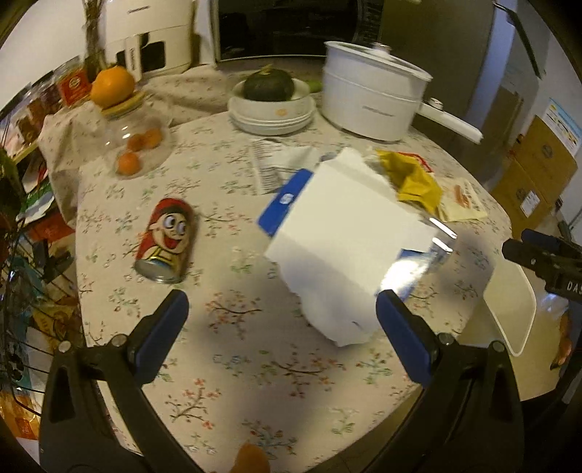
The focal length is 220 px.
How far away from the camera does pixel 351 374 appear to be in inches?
6.81

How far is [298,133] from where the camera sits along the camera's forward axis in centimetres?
40.1

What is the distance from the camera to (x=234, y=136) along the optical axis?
15.23 inches

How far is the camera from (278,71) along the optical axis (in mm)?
339

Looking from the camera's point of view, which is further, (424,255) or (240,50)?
(240,50)

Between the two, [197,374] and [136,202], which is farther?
[136,202]

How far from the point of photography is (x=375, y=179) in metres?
0.24

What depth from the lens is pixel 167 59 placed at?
36.2 cm

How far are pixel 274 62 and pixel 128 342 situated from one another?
58.9 cm

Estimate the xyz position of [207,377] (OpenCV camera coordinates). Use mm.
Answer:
(-68, 136, 165)

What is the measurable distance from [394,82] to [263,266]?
36.9cm

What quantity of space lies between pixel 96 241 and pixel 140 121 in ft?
0.66

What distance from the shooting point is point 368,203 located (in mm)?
218

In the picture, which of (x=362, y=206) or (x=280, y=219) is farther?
(x=280, y=219)

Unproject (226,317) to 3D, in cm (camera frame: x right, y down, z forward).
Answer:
(-5.4, 8.7, 20.3)

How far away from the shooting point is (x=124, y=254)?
230 mm

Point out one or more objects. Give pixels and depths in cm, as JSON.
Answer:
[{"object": "torn white-and-blue paper carton", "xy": [349, 247], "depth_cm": 20.9}, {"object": "red cartoon can", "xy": [167, 241], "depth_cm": 19.7}, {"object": "round floral-cloth tabletop", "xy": [232, 357], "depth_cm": 18.0}]

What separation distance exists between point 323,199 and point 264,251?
8.7 cm
